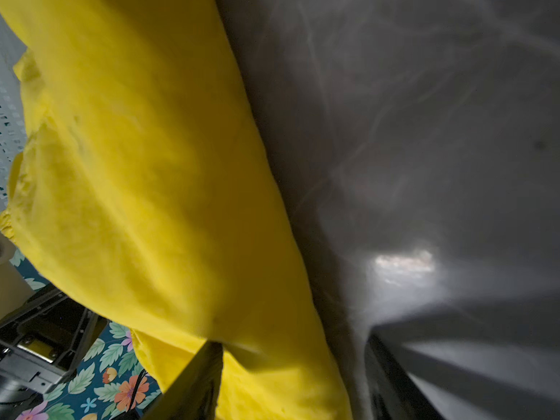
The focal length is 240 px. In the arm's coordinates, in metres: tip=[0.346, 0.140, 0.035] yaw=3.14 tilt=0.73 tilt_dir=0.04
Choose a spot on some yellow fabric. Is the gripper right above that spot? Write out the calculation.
Yellow fabric: at (145, 214)
Going straight down, the gripper lands at: (288, 348)
Error right in the image ≈ -0.032 m
Error up in the image ≈ 0.055 m
Image right, in the arm's axes = (cos(yaw), sin(yaw)) = (cos(3.14), sin(3.14)) = (-1.000, 0.002)
Image up, in the arm's axes = (-sin(yaw), cos(yaw)) = (-0.002, -1.000)
Move = error right * image right + error up * image up = -0.032 * (-1.000, 0.002) + 0.055 * (-0.002, -1.000) = (0.032, -0.055) m
New position = tip + move = (0.346, 0.140) + (0.032, -0.055) = (0.378, 0.085) m
Distance to move = sqrt(0.032^2 + (-0.055)^2) = 0.064 m
Lined up (within 0.02 m)? 0.064 >= 0.02, so no
